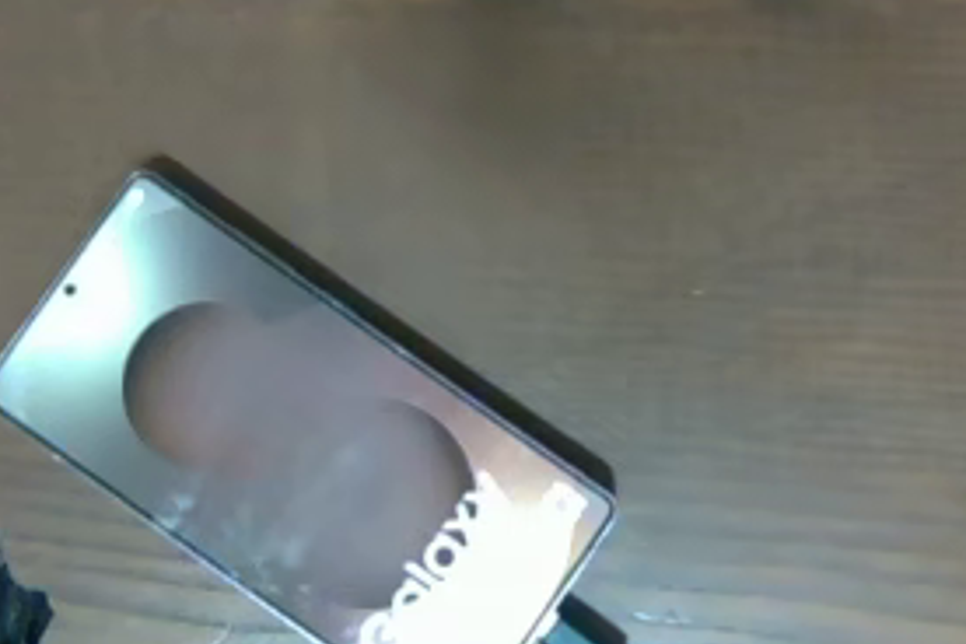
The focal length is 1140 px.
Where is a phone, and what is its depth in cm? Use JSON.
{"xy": [316, 453], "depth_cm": 30.9}
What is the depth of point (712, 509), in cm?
32.0
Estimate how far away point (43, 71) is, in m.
0.327
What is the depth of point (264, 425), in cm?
30.9
